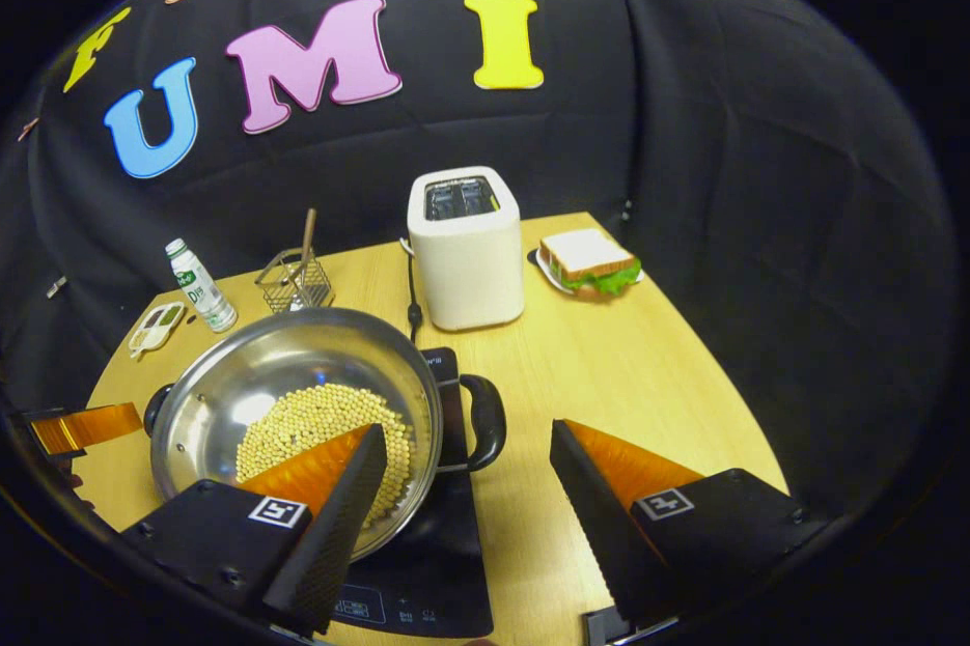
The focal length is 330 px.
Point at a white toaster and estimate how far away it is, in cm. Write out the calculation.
Position in the image: (466, 248)
Opposite edges: (413, 255), (522, 241)
Apparent span = √((522 − 413)² + (255 − 241)²) = 110 px
Real span ≈ 12.0 cm
Depth = focal length × real span / apparent span = 330 × 12.0 / 110 = 36.0 cm
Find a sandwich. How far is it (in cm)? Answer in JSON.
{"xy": [587, 261], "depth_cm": 42.6}
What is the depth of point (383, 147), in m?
0.674
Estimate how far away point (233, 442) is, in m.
0.231
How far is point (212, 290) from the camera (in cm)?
47.4
